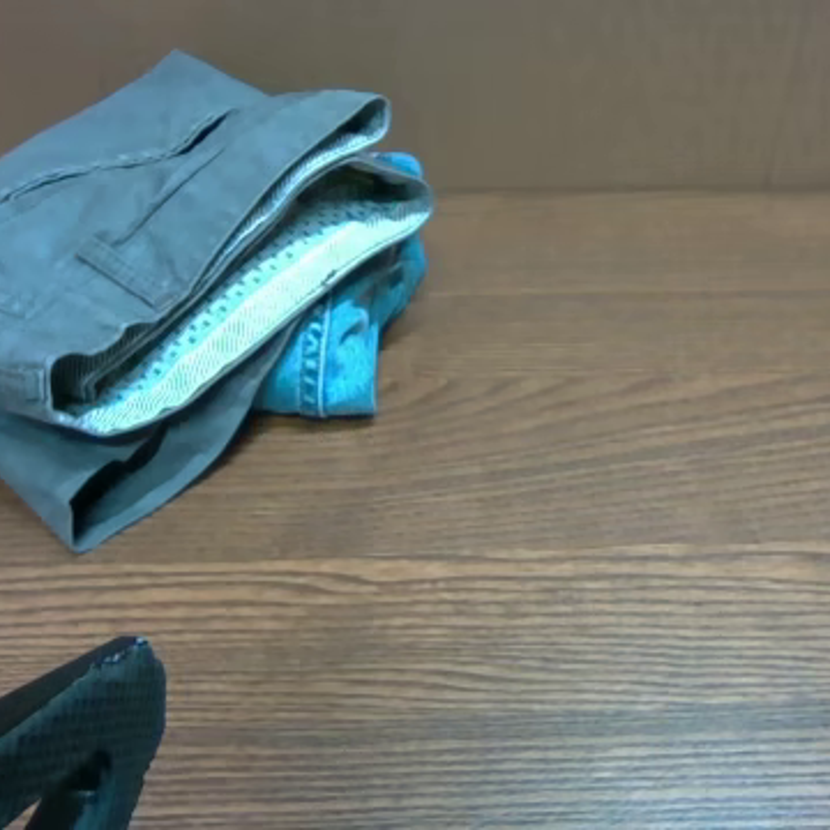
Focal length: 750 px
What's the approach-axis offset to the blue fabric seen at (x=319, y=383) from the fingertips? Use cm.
The fingertips would draw even with the blue fabric seen at (x=319, y=383) after a forward move of 26.0 cm.
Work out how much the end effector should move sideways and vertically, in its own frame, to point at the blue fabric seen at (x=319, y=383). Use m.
To line the gripper up with the blue fabric seen at (x=319, y=383) in its own frame, it should move 0.099 m left and 0.072 m down.
